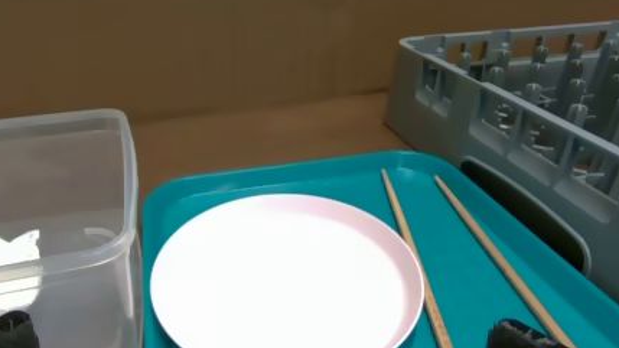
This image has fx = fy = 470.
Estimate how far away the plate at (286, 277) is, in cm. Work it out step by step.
Physical size ≈ 18.2 cm
Opposite edges: (156, 315), (418, 265)
Size in the image = √((418 - 156)² + (315 - 265)²) = 267 px
Depth = focal length × physical size / size in the image = 470 × 18.2 / 267 = 32.0 cm
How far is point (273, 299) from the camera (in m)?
0.33
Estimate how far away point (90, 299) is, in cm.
23.2
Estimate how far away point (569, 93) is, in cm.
58.9
